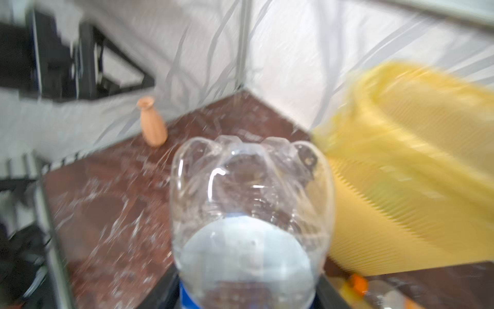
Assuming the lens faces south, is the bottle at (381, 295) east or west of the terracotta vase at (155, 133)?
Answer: West.
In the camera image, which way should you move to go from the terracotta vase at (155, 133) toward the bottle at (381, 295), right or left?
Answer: Right.
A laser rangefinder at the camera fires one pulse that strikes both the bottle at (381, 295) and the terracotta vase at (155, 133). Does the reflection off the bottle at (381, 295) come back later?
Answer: No.
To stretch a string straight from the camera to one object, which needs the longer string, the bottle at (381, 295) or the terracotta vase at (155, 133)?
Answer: The terracotta vase.
